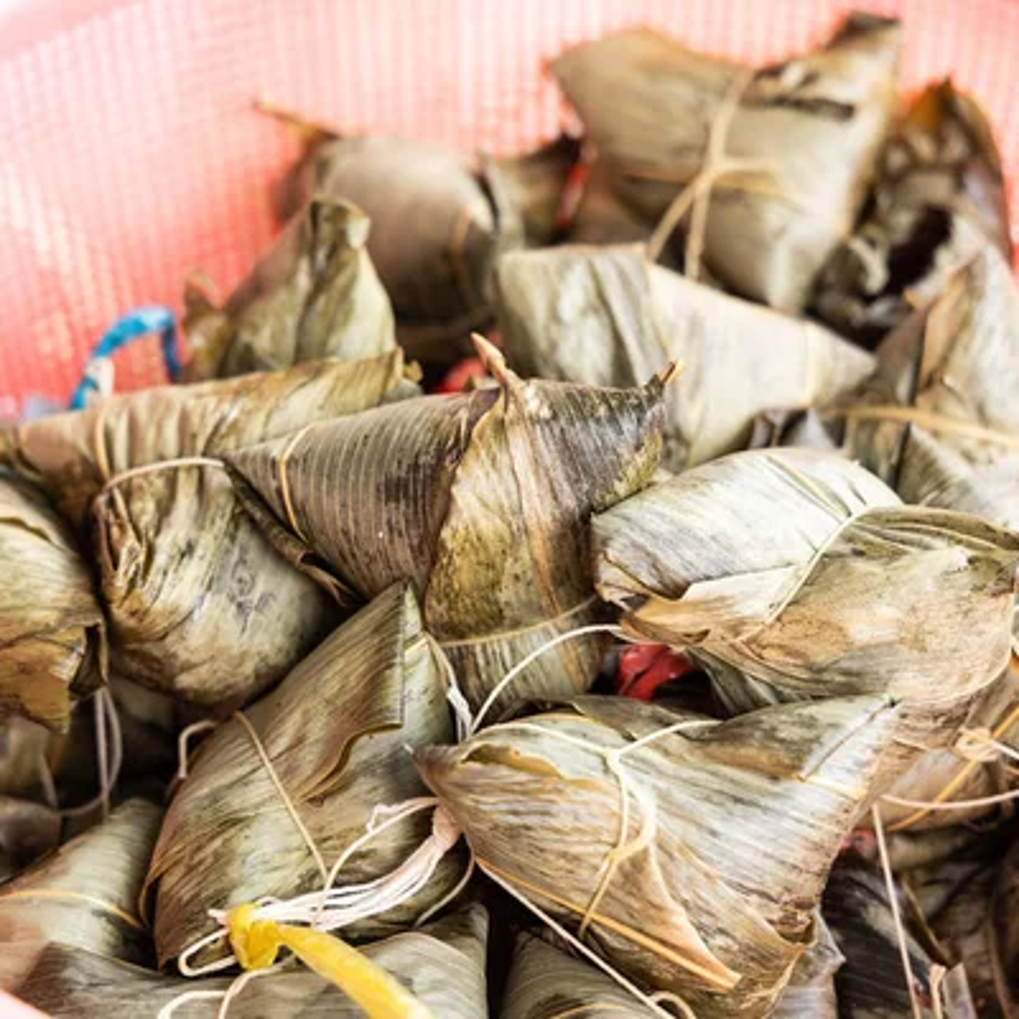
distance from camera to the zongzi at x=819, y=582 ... 46.6 cm
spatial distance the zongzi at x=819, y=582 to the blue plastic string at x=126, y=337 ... 22.2 cm
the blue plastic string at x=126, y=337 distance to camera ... 60.2 cm
